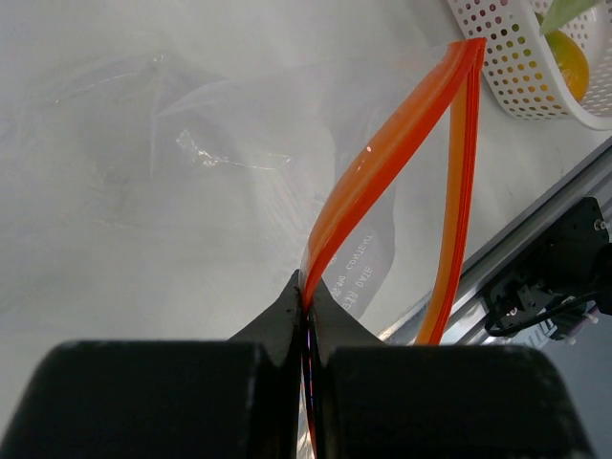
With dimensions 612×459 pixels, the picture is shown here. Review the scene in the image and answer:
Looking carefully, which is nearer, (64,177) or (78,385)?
(78,385)

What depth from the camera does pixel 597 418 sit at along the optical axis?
48.2cm

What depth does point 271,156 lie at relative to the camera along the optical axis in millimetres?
304

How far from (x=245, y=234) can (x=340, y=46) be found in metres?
0.18

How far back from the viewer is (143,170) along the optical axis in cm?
26.8

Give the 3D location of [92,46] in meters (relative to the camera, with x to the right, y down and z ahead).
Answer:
(-0.147, -0.122, 0.253)

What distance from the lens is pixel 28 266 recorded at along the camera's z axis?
24.3 centimetres

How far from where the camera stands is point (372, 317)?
0.35 metres

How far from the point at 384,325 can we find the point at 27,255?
29.3 centimetres

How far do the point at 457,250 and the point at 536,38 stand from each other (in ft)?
0.77

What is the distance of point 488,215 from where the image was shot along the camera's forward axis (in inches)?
15.68

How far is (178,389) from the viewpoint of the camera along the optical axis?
31 mm

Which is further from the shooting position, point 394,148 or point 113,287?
point 113,287

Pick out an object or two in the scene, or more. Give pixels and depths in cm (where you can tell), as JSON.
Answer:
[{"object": "clear zip-top bag", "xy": [192, 143]}, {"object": "zipper", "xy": [382, 163], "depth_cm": 10.9}]

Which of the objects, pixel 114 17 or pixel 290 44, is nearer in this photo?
pixel 114 17

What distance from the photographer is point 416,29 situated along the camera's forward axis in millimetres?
352

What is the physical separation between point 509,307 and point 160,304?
35.1 centimetres

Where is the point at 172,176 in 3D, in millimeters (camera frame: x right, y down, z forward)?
(-100, -37, 276)
